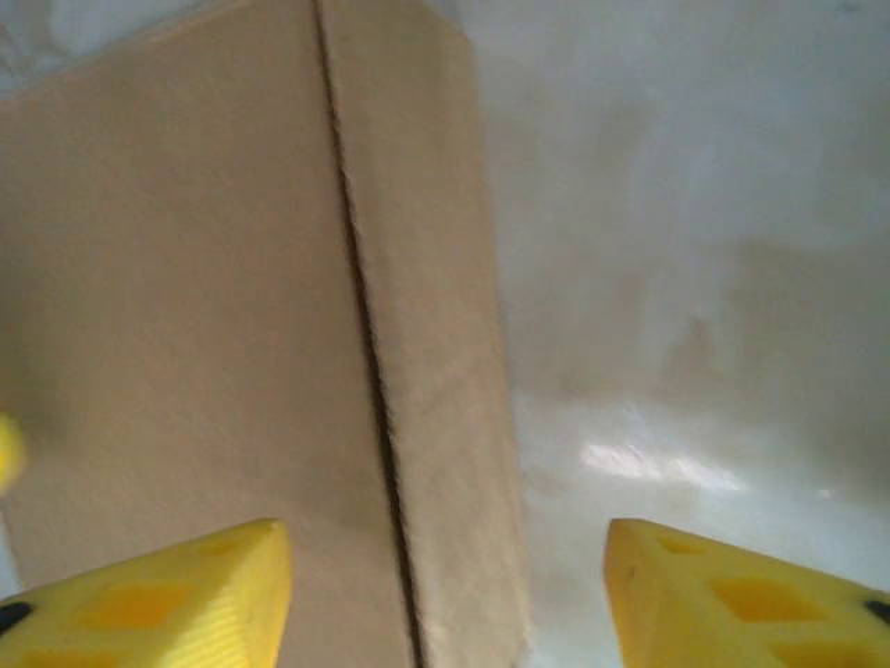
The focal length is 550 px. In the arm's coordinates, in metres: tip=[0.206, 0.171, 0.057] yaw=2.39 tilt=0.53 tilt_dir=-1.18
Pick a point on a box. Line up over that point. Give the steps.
Box: pixel (248, 305)
Where the gripper would land: (540, 441)
Offset right in the picture ≈ -0.038 m
Offset up in the picture ≈ 0.040 m
Picture right, in the arm's axes = (cos(yaw), sin(yaw)) = (cos(2.39), sin(2.39)) = (-0.731, 0.683)
Picture up, in the arm's axes = (-sin(yaw), cos(yaw)) = (-0.683, -0.731)
Move = offset right × picture right + offset up × picture up = -0.038 × (-0.731, 0.683) + 0.040 × (-0.683, -0.731) = (0.000, -0.055) m
Target = tip + move = (0.206, 0.171) + (0.000, -0.055) = (0.206, 0.116) m
Distance to move = √(0.000² + (-0.055)²) = 0.055 m
Already lined up (within 0.02 m)? 0.055 ≥ 0.02, so no
